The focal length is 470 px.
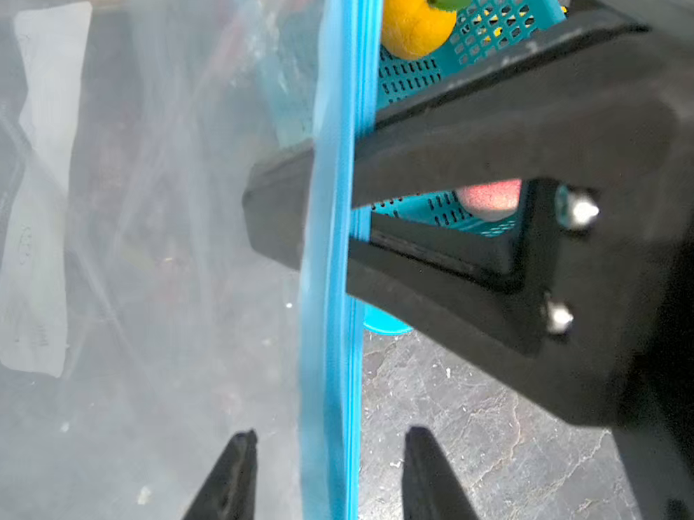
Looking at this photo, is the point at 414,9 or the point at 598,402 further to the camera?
the point at 414,9

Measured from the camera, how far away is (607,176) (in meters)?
0.069

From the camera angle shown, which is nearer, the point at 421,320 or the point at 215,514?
the point at 215,514

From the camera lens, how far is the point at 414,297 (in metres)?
0.100

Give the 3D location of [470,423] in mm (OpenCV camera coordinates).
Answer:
(94, 113, 383)

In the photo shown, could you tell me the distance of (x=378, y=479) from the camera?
349 millimetres

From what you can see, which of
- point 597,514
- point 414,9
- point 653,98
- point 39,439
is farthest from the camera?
point 597,514

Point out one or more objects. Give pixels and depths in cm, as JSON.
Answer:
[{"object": "orange fruit", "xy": [414, 13], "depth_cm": 37.1}]

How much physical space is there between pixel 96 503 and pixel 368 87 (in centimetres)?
29.3

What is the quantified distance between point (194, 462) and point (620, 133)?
1.001 ft

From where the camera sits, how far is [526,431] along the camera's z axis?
1.314ft

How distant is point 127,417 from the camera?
296 mm

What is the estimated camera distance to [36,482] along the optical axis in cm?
27.5

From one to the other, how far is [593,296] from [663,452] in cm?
2.5

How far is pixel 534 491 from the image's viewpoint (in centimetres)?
39.3

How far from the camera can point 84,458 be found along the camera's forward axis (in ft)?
0.935

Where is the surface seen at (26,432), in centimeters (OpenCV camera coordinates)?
(-18.3, 9.0, 27.6)

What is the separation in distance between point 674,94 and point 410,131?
39 mm
